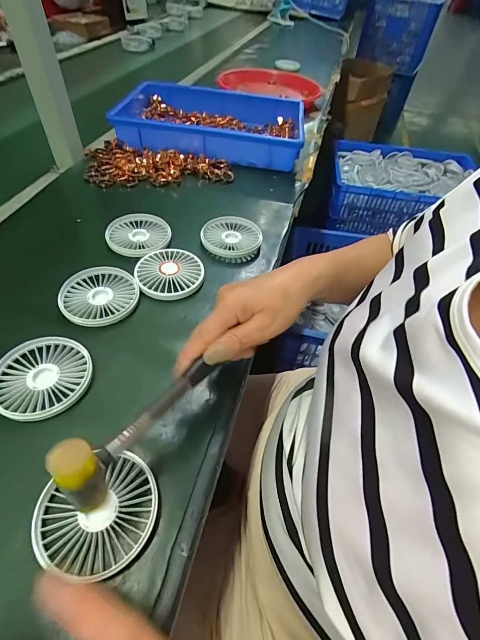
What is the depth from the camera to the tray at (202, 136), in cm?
71.4
